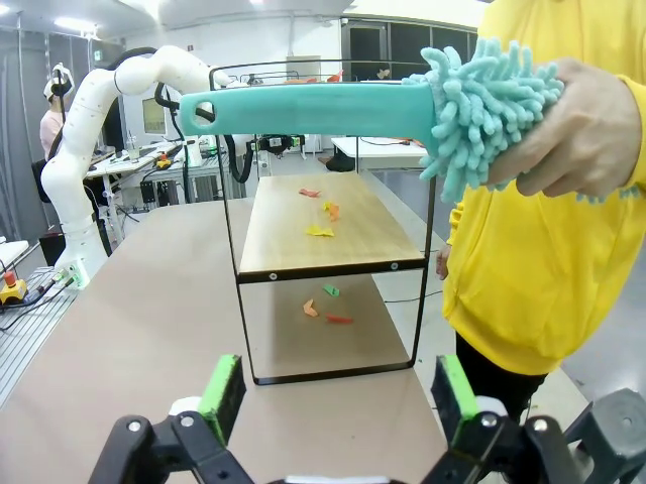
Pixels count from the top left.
The z-distance from the camera to the surface at (292, 33) is 142.6 inches.
Measured in 3D, the distance from the surface at (571, 470) to the surface at (167, 234) is 43.1 inches.
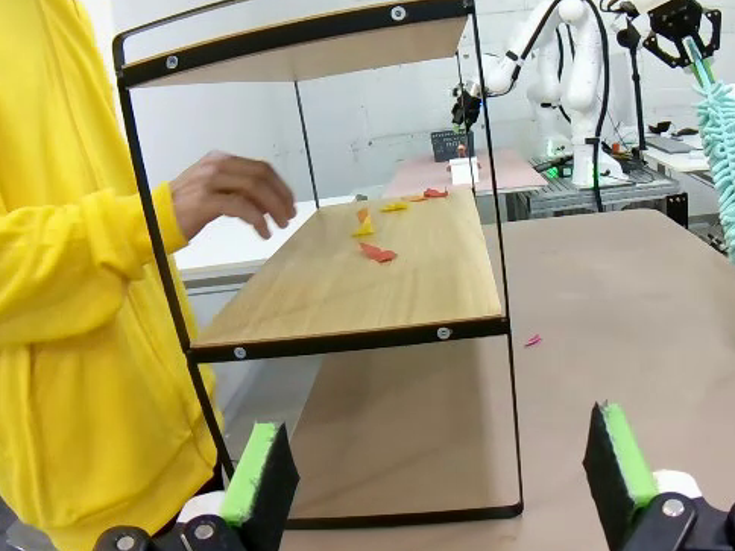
The z-distance from the camera to the surface at (709, 144) is 20.4 inches.
Measured in 3D, the distance from the surface at (269, 507) to the surface at (286, 103) is 142.7 inches.
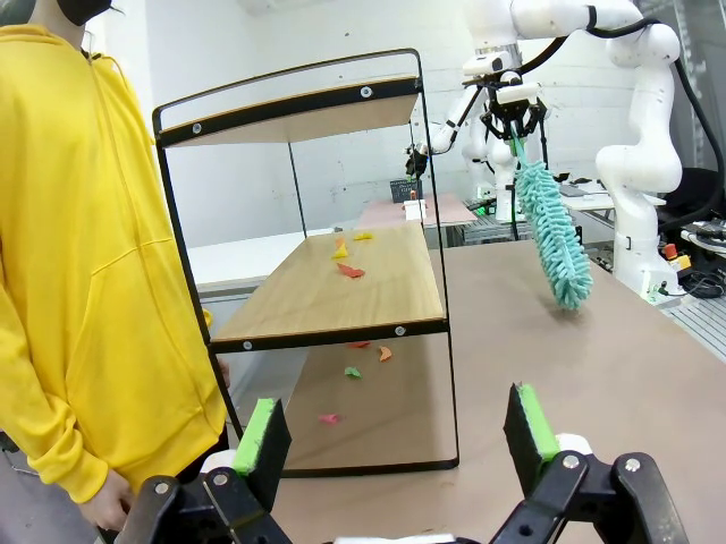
The z-distance from the camera to the surface at (35, 461) is 11.1 inches.
Measured in 3D, the distance from the surface at (35, 461) to the surface at (556, 337) is 26.6 inches.
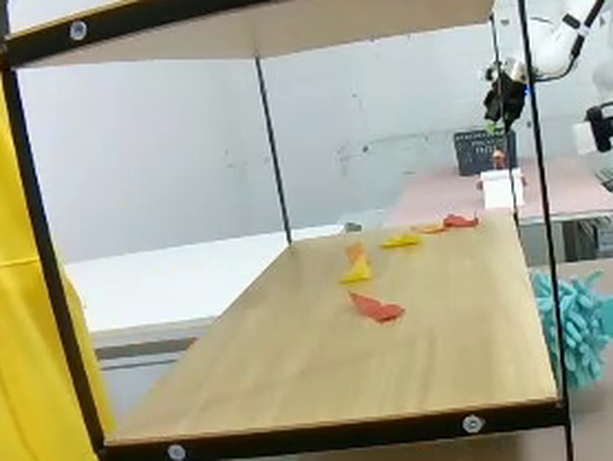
The z-distance from the camera to the surface at (428, 38) is 137.0 inches.
Measured in 3D, the distance from the surface at (100, 243) to the surface at (375, 351) is 78.1 inches.
